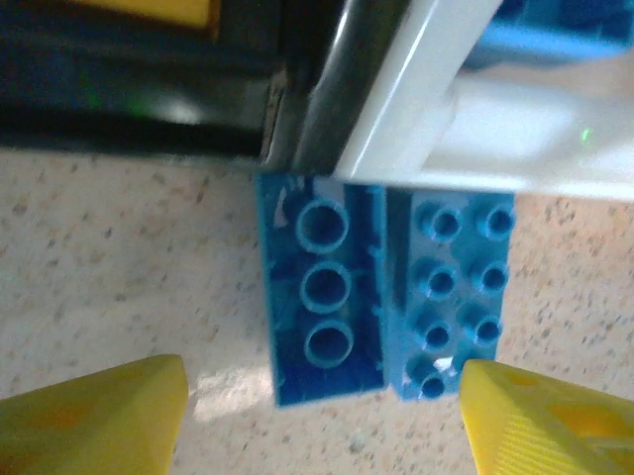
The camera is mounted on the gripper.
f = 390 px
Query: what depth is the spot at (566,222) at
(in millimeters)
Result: 136 millimeters
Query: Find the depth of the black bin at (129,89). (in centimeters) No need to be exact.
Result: 6 centimeters
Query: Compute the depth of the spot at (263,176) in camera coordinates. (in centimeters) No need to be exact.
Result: 9 centimeters
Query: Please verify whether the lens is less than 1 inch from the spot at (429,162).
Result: No
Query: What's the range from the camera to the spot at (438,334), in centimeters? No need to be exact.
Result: 11 centimeters
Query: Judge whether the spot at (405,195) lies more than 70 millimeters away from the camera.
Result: Yes
